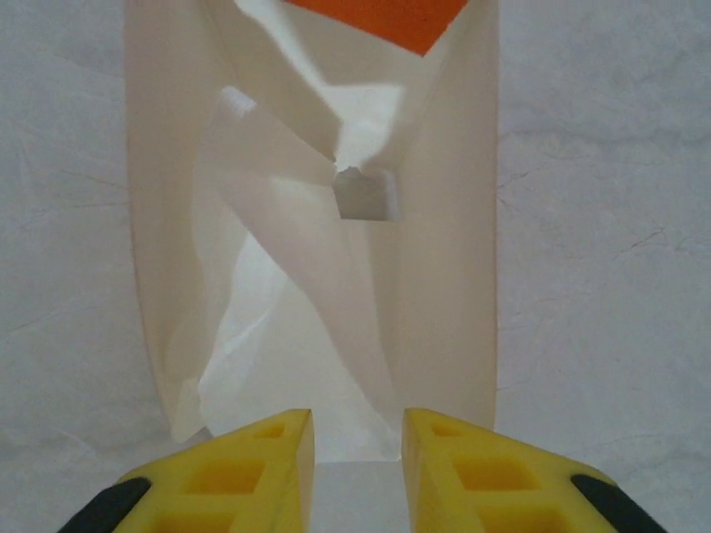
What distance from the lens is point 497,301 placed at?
20.4cm

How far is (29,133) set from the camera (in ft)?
0.55

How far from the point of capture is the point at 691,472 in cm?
21.9

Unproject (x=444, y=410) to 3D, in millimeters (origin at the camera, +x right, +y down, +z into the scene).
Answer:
(42, 64, 195)

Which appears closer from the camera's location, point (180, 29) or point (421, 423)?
point (421, 423)

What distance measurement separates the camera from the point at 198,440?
0.567 ft

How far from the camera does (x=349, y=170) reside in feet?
0.65

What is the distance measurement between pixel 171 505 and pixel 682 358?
0.26 metres

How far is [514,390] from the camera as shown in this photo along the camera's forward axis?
0.663 ft

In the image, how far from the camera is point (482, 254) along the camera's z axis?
0.669 ft

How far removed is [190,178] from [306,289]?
0.07 metres

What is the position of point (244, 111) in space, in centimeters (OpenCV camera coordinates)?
(-4.6, -6.9, 19.1)

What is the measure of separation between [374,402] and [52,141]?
168 millimetres

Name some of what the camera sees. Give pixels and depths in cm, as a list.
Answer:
- filter pouch [310, 278]: 18.9 cm

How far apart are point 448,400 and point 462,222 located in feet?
0.27

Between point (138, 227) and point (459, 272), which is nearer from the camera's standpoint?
point (138, 227)

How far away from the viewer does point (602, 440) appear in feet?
0.69

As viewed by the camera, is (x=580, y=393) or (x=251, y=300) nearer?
(x=251, y=300)
